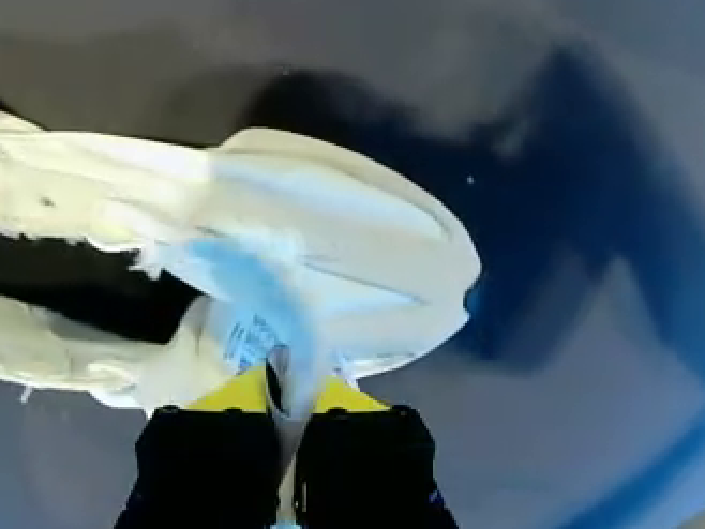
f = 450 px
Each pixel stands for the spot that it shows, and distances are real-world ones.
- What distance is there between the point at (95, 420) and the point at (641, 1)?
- Approximately 431 mm.
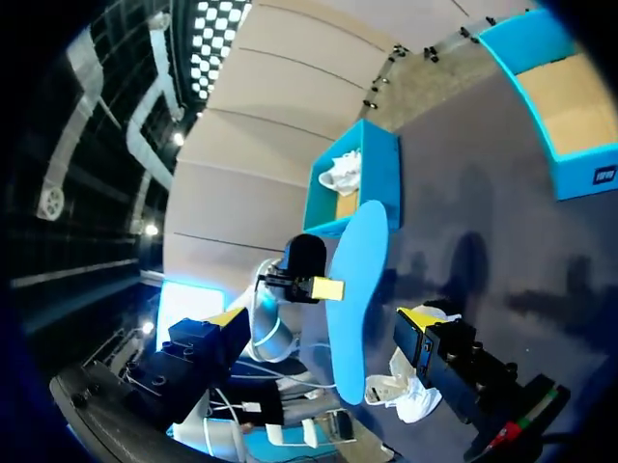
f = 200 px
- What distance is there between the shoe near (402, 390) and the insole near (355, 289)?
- Approximately 263 mm.
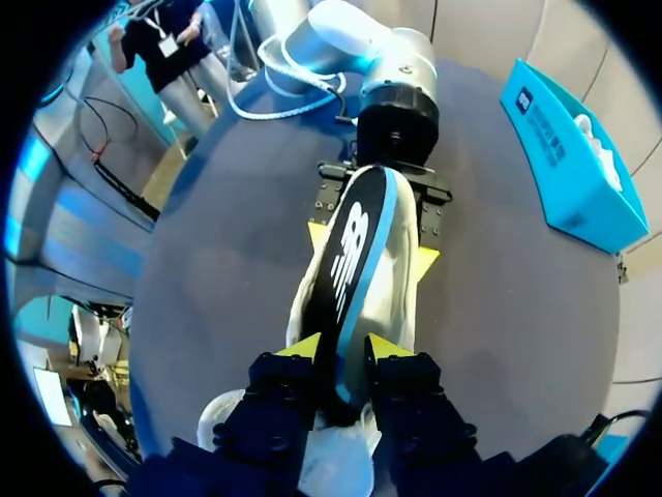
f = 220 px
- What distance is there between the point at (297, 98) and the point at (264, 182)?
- Approximately 215 mm.
